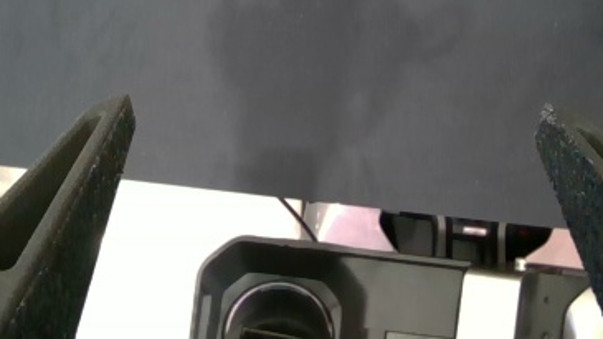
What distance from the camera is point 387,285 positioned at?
476 mm

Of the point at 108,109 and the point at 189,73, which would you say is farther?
the point at 189,73

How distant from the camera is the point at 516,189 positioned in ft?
1.299

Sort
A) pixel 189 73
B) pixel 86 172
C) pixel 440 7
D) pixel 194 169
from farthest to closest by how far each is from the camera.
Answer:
1. pixel 194 169
2. pixel 189 73
3. pixel 440 7
4. pixel 86 172

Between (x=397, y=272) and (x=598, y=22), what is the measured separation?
253 millimetres

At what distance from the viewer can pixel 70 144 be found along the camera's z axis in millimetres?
102

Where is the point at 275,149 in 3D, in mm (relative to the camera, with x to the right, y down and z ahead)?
(-19, -15, 384)

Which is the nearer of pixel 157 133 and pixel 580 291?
pixel 157 133

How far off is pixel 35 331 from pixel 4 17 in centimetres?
33.0

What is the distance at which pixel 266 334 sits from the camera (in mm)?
349

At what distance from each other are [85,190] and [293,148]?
11.49 inches

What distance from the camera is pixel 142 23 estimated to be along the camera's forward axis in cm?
34.1

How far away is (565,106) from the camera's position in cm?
36.5

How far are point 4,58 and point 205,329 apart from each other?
10.60 inches

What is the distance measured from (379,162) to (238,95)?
0.111 m

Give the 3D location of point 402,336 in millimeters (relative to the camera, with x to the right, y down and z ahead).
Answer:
(87, 145, 479)

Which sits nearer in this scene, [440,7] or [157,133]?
[440,7]

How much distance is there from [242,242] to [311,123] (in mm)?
147

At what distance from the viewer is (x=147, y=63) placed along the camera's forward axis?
1.162 feet

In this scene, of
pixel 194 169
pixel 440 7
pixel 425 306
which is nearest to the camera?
pixel 440 7

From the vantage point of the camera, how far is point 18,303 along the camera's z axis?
7.2cm

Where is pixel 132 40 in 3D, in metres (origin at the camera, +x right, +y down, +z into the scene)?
(-0.112, -0.085, 0.347)

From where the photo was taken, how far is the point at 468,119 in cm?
37.1
